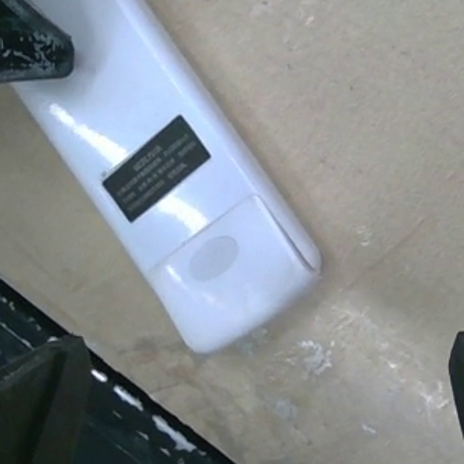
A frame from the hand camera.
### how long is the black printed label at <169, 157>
Approximately 0.036 m.

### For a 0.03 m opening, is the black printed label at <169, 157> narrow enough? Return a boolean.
true

